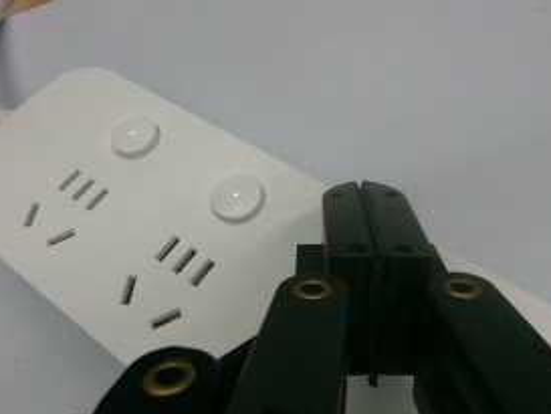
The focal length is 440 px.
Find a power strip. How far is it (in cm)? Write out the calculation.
Pixel: (31, 170)
Edge pixels: (62, 307), (196, 118)
Apparent span = sqrt((196 - 62)**2 + (307 - 118)**2) = 232 px
Actual span ~ 6.6 cm
Distance from the camera = focal length * actual span / apparent span = 440 * 6.6 / 232 = 12.5 cm
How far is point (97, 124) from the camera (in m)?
0.139
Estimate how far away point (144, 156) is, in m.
0.131
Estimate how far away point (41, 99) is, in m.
0.146
